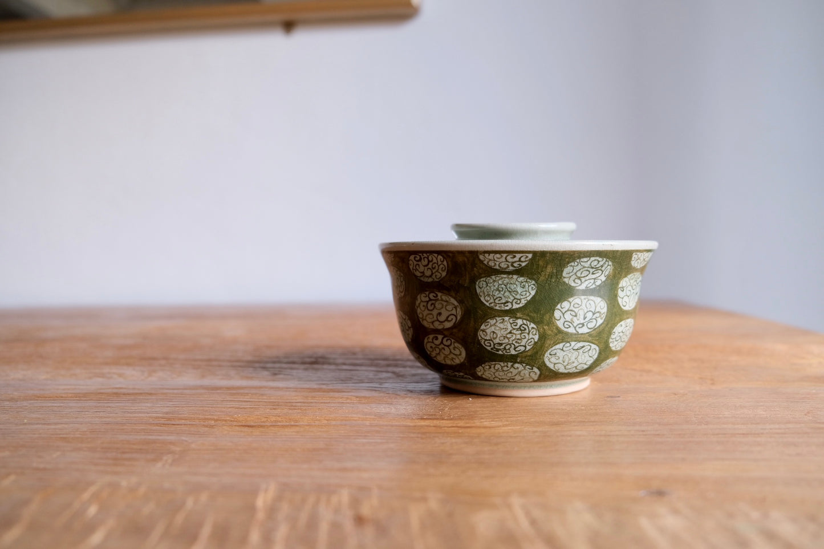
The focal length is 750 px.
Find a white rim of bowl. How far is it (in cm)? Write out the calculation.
Location: (520, 245)
Opposite edges: (380, 245), (657, 245)
Size in the image = 657 - 380 = 277 px
Physical size: about 12.3 cm
Depth = focal length * physical size / size in the image = 750 * 12.3 / 277 = 33.3 cm
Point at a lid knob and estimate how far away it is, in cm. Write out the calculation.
Location: (514, 230)
Opposite edges: (453, 232), (573, 230)
Size in the image = sqrt((573 - 453)^2 + (232 - 230)^2) = 120 px
Physical size: about 5.8 cm
Depth = focal length * physical size / size in the image = 750 * 5.8 / 120 = 36.2 cm
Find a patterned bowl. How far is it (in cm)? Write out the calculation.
Location: (516, 305)
Opposite edges: (396, 308), (635, 303)
Size in the image = sqrt((635 - 396)^2 + (308 - 303)^2) = 239 px
Physical size: about 11.1 cm
Depth = focal length * physical size / size in the image = 750 * 11.1 / 239 = 34.8 cm
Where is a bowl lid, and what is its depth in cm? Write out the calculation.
Location: (519, 239)
Opposite edges: (381, 244), (657, 244)
Size in the image = 657 - 381 = 276 px
Physical size: about 13.2 cm
Depth = focal length * physical size / size in the image = 750 * 13.2 / 276 = 35.9 cm
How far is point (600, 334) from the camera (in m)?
0.35
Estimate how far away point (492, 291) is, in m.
0.34
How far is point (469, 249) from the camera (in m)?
0.34
